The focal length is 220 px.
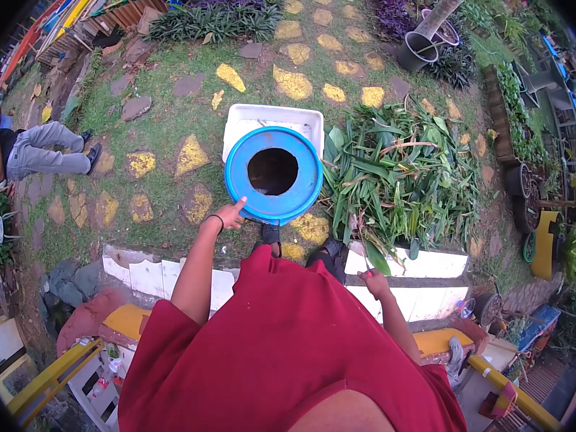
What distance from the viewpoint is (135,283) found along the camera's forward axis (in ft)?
4.275

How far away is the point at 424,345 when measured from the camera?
1.157 m

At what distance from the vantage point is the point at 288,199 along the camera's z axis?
0.700 m

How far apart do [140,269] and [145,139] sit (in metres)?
0.968

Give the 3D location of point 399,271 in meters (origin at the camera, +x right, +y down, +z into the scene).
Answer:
(0.813, 0.404, 1.439)

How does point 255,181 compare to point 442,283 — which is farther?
point 442,283

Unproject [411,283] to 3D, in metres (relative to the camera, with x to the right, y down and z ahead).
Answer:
(0.901, 0.489, 1.383)

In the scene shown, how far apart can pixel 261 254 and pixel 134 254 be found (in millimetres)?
1193

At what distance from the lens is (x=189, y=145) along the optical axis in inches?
55.47

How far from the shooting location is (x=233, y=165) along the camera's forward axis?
2.194 feet

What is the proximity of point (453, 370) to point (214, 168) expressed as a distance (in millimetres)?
2364

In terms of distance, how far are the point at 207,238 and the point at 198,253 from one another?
5.1 cm

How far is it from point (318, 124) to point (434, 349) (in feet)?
5.905

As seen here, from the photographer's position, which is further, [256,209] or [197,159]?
[197,159]

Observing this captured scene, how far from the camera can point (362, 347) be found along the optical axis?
9.20 inches

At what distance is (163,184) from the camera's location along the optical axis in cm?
141.4

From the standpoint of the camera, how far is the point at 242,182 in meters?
0.674

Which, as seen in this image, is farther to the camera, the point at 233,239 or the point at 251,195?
the point at 233,239

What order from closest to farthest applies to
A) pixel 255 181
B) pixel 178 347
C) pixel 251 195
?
pixel 178 347
pixel 251 195
pixel 255 181

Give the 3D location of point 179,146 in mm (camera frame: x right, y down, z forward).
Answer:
(-783, -506, 1406)

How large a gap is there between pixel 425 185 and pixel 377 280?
3.151ft

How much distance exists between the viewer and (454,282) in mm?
1393

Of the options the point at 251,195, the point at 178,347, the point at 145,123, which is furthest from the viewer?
the point at 145,123
